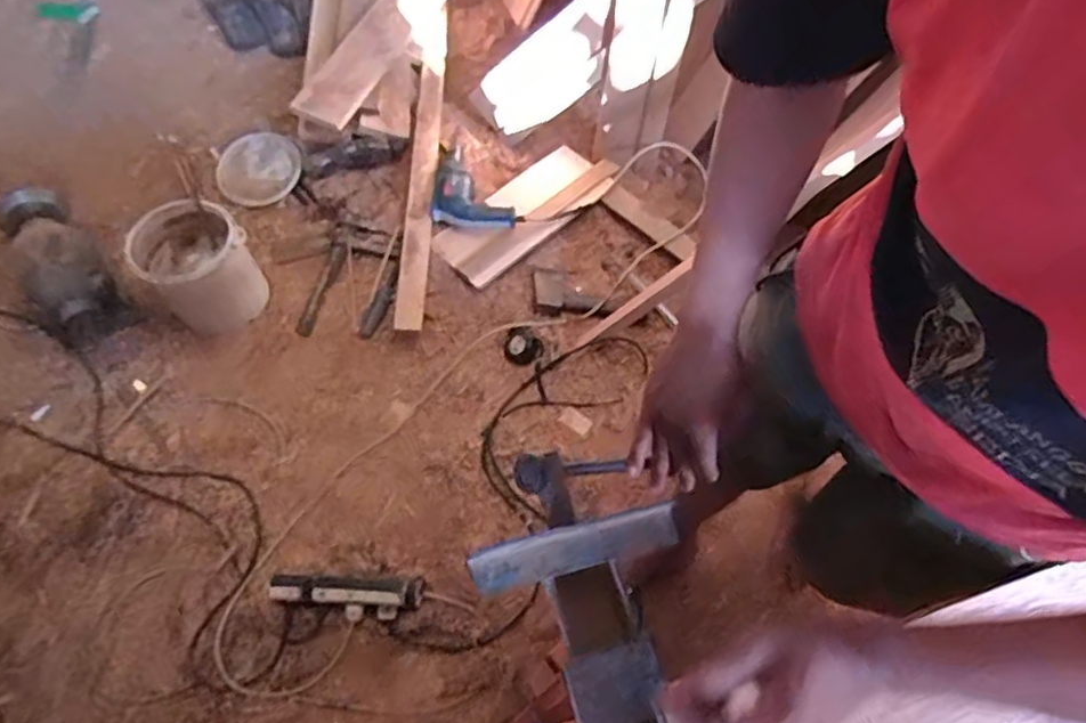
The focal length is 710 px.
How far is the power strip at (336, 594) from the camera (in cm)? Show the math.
Edges: (268, 589), (421, 595)
Actual size ≈ 26.5 cm
Size in pixels = √((421 − 268)² + (595 − 589)²) = 153 px
Distance from the camera = focal length × actual size / size in pixels = 710 × 26.5 / 153 = 123.0 cm
